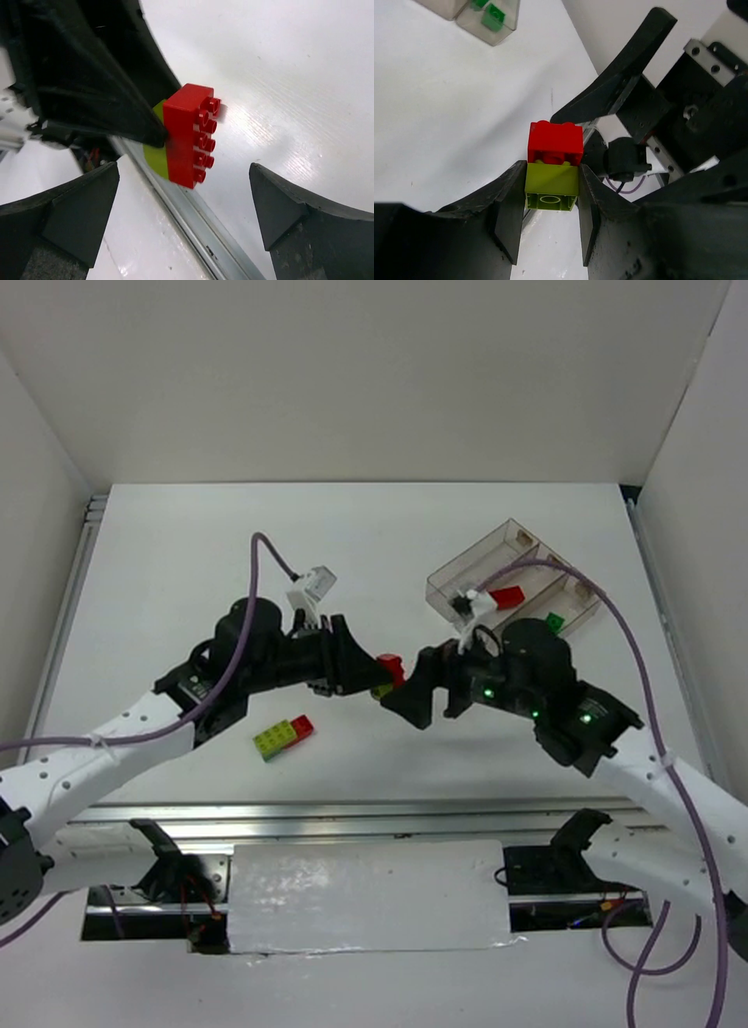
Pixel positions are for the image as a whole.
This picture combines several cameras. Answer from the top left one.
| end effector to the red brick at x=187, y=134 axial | 5 mm |
